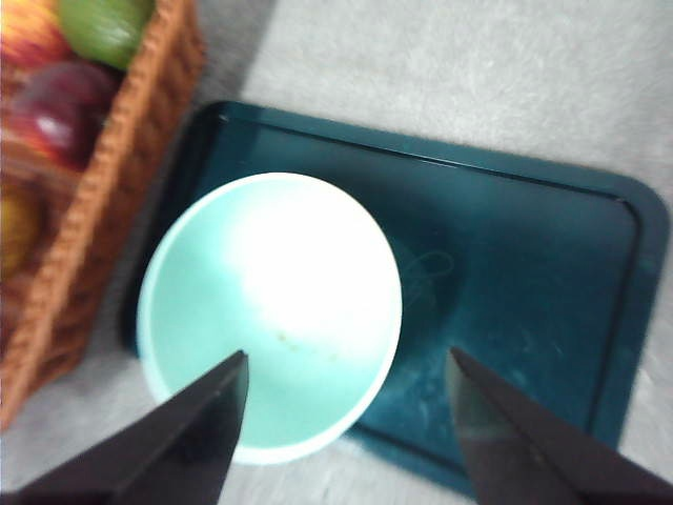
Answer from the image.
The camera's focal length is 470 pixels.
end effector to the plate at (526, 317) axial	9.5 cm.
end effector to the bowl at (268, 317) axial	12.5 cm.
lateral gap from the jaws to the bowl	Left: 4.3 cm.
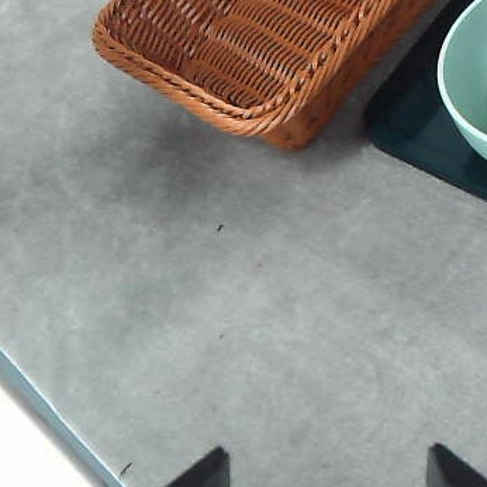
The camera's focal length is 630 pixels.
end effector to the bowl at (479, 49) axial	27.2 cm.
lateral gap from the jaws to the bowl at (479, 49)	Right: 8.4 cm.
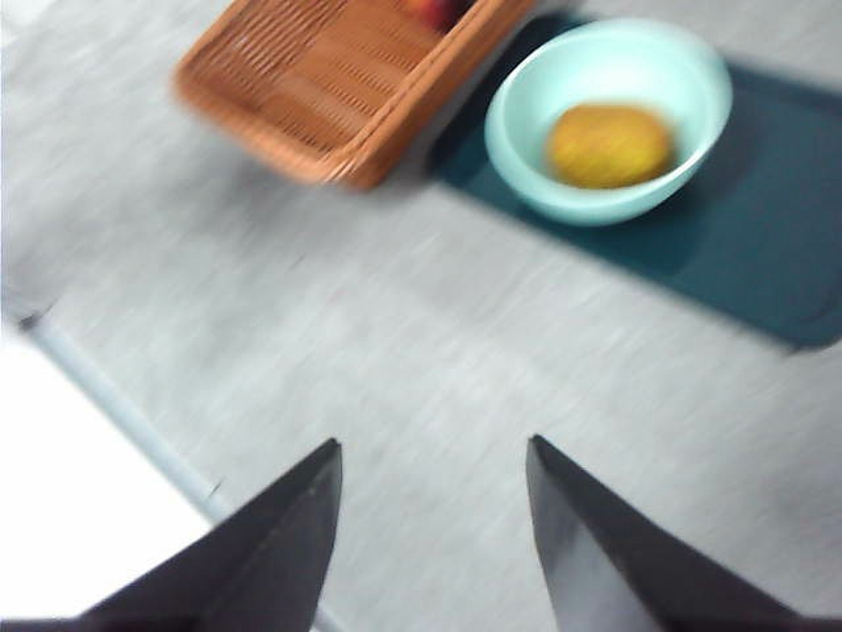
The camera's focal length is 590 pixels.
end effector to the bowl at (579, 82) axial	28.9 cm.
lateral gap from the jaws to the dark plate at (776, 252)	Right: 18.4 cm.
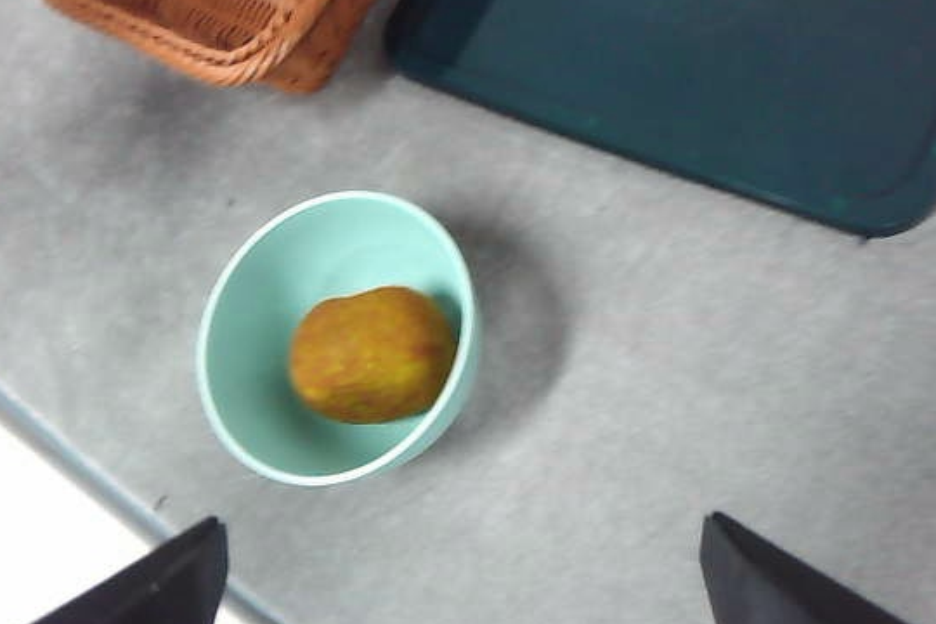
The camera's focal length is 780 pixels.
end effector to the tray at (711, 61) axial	25.6 cm.
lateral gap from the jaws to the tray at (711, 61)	Right: 10.6 cm.
